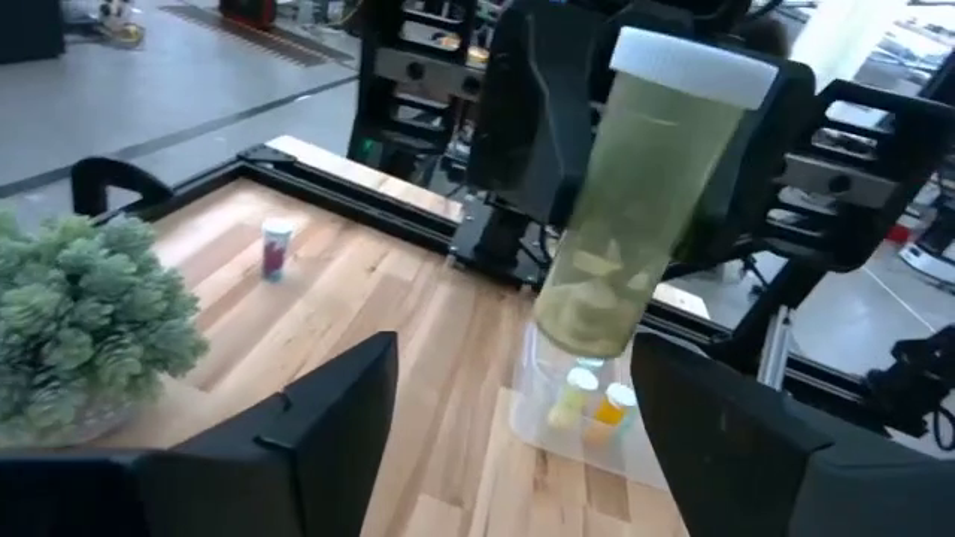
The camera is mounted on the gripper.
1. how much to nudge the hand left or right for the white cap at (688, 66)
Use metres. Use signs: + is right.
0.023
